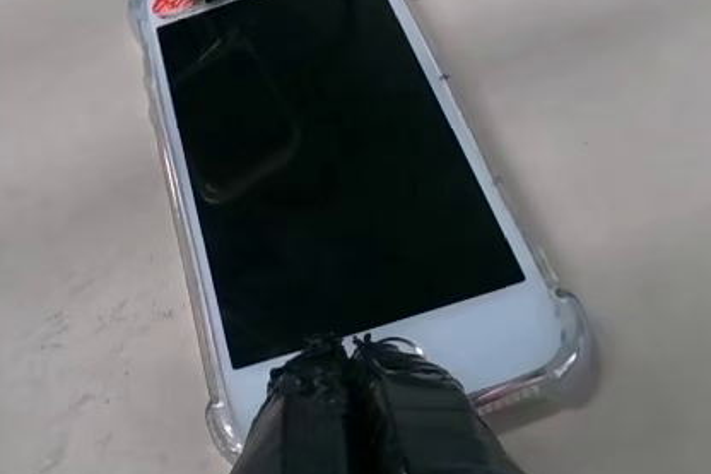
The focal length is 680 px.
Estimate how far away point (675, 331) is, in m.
0.101
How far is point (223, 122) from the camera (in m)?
0.132
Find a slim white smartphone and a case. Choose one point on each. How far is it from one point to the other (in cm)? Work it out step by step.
Slim white smartphone: pixel (342, 209), depth ≈ 11.8 cm
Case: pixel (563, 384), depth ≈ 10.1 cm
Offset across the image ≈ 4.3 cm
Depth offset = 11.8 − 10.1 = 1.7 cm
Distance = √(offset across the image² + depth offset²) = √(4.3² + 1.7²) = 4.6 cm
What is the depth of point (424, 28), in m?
0.134
